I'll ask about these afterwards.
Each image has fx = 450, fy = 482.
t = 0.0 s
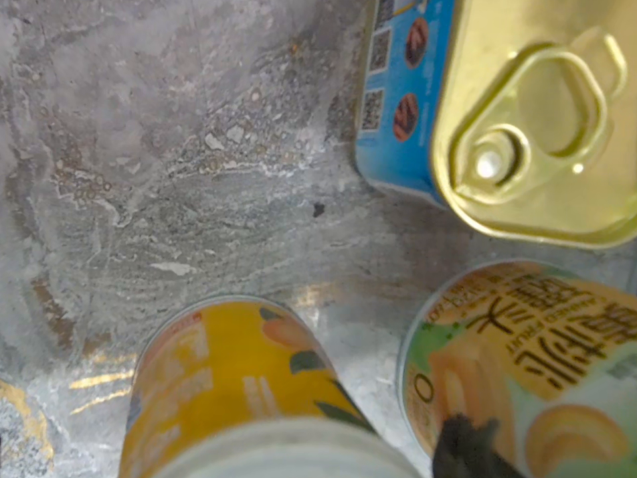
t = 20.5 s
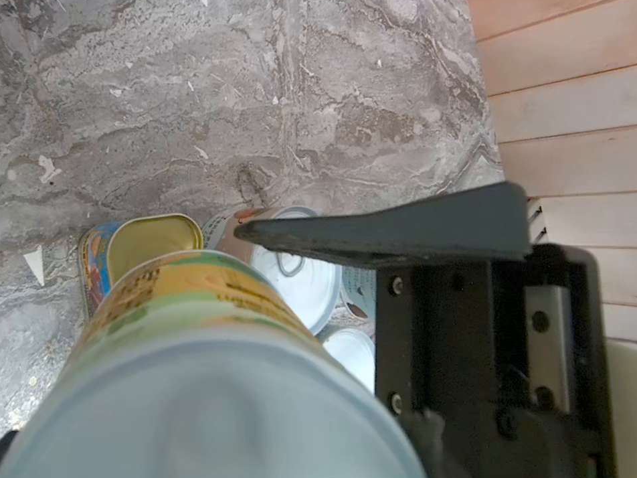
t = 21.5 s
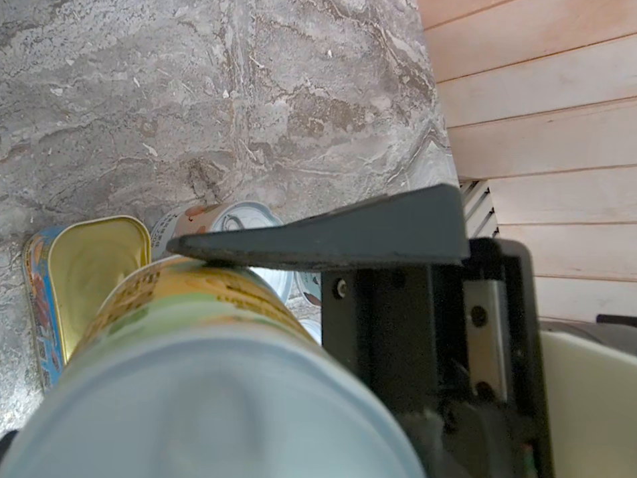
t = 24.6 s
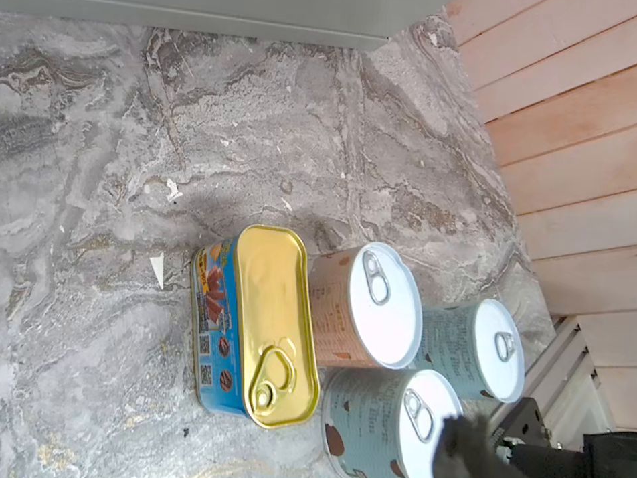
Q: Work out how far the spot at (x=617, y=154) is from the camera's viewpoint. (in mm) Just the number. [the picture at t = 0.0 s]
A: 112
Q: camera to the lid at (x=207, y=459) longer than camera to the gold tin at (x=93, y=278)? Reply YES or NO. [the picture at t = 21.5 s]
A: NO.
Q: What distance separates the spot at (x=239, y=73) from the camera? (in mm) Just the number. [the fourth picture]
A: 340
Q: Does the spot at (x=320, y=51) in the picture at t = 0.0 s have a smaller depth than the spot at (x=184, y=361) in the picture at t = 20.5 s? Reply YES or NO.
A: NO.
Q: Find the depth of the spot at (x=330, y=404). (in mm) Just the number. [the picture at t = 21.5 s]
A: 75
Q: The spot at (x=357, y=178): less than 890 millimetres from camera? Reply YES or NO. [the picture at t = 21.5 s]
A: YES.
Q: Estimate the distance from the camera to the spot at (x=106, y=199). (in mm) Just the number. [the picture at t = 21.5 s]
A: 253
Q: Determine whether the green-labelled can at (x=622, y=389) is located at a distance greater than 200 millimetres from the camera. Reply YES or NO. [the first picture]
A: NO.
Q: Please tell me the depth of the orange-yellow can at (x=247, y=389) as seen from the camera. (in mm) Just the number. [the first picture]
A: 91
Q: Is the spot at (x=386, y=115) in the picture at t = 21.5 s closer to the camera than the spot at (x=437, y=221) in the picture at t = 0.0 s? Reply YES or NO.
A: NO.
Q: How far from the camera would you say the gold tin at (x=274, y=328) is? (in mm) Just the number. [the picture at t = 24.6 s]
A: 257
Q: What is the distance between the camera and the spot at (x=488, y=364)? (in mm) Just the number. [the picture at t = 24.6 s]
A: 398
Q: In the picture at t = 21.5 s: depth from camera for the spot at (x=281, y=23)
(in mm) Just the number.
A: 375
